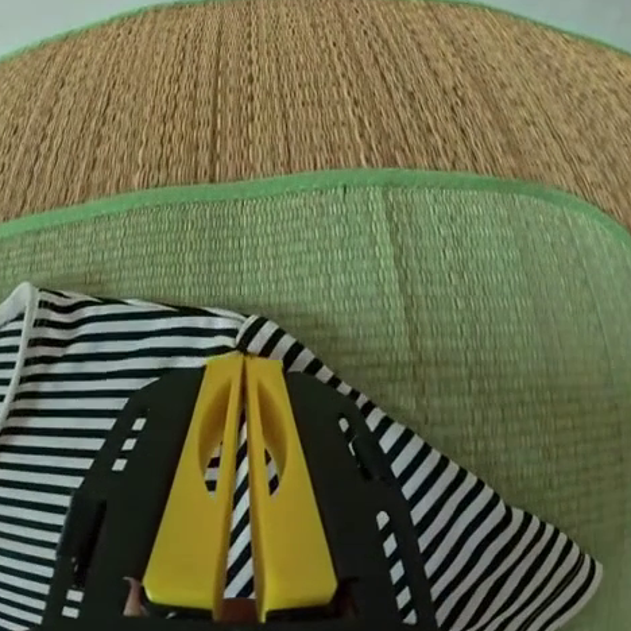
### please estimate depth for the spot at pixel (109, 174)
Give it in cm. Answer in a sentence.
The camera is 27.3 cm from the spot at pixel (109, 174).

### depth from camera for the green mat at (452, 306)
Give it in cm. Tell me briefly.
Estimated at 23.5 cm.

### How far into the scene is the spot at pixel (26, 353), counting from the camera, in cm? Answer in a sentence.
The depth is 20.5 cm.

### distance from camera to the spot at pixel (92, 351), in cm? Tell me briefly.
21.6 cm from the camera.

